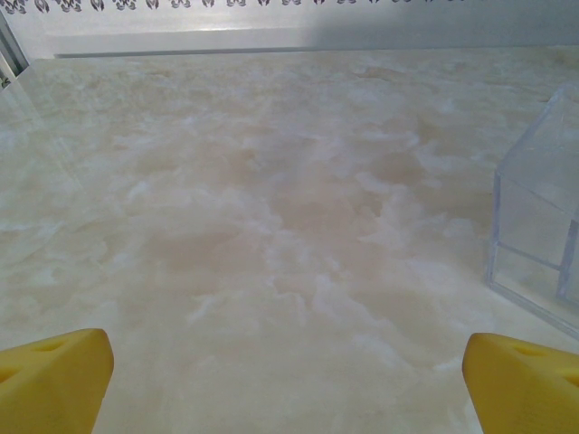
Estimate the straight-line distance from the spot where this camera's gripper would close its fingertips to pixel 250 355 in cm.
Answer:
7.5

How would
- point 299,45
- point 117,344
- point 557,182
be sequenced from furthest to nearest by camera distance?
point 299,45 → point 557,182 → point 117,344

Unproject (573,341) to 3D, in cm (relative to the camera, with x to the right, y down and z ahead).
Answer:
(13.3, 5.6, 16.2)

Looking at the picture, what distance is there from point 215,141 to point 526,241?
0.218 meters

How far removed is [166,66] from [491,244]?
0.341 metres

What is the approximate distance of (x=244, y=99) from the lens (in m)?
0.316

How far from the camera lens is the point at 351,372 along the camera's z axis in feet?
0.509

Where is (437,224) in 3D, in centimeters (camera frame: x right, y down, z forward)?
(9.2, 0.3, 21.2)

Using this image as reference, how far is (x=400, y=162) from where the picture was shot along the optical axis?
0.829ft

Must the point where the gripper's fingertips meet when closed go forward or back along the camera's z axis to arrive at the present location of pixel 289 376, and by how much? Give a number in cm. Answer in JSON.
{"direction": "forward", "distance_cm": 6.1}

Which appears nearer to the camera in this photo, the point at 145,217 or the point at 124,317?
the point at 124,317

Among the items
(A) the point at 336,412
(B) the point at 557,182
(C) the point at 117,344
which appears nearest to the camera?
(A) the point at 336,412

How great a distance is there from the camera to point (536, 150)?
0.253 m

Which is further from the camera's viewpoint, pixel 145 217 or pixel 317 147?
pixel 317 147

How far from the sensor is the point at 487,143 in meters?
0.265

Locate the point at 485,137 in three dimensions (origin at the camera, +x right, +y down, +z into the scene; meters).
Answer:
(0.154, -0.063, 0.270)

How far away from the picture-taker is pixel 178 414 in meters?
0.145

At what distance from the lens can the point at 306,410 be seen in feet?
0.478

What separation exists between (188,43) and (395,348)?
0.396 meters

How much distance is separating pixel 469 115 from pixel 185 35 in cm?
31.3

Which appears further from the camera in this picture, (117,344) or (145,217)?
(145,217)

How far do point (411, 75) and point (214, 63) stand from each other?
198 millimetres

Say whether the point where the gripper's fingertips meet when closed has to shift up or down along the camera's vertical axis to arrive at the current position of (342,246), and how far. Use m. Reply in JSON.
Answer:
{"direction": "up", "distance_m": 0.019}

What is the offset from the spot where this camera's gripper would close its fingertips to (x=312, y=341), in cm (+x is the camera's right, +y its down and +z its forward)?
(1.3, 2.2, 7.2)

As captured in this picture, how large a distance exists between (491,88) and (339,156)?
0.588 ft

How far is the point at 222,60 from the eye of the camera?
37.4 centimetres

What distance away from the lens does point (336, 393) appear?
0.491 feet
